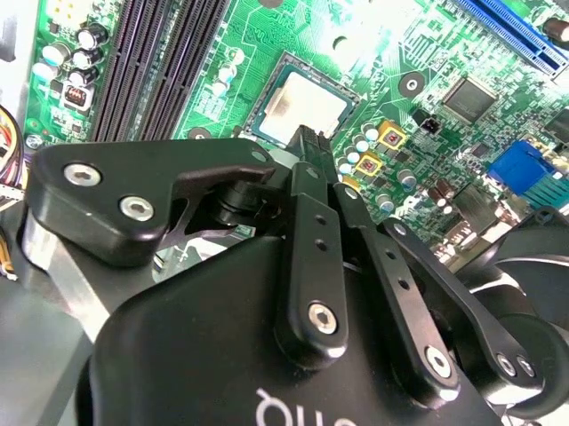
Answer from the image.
[request] If I'm looking through this camera, how far away is pixel (182, 66)?
[a] 38.1 centimeters [b] 59.7 centimeters [c] 24.3 centimeters [d] 15.5 centimeters
[reply] [d] 15.5 centimeters
[request] What's the range from the camera to pixel (427, 327)?
[a] 14.1 centimeters [b] 24.7 centimeters [c] 8.0 centimeters
[reply] [c] 8.0 centimeters
[request] What's the range from the camera to pixel (33, 101)?
[a] 10.5 centimeters [b] 16.9 centimeters
[reply] [b] 16.9 centimeters
[request] How far is pixel (427, 327) to pixel (182, 66)?
[a] 7.5 centimeters [b] 14.1 centimeters [c] 4.0 centimeters [d] 26.3 centimeters
[reply] [b] 14.1 centimeters
[request] Report the depth value at pixel (340, 78).
[a] 23.7 centimeters [b] 34.3 centimeters [c] 16.3 centimeters [d] 11.2 centimeters
[reply] [c] 16.3 centimeters
[request] Which one's further back, pixel (440, 31) or pixel (251, 301)?
[a] pixel (251, 301) [b] pixel (440, 31)
[reply] [b] pixel (440, 31)
[request] At what distance from the camera does pixel (340, 51) appear?
[a] 31.9 centimeters [b] 15.6 centimeters [c] 65.5 centimeters [d] 7.6 centimeters
[reply] [b] 15.6 centimeters
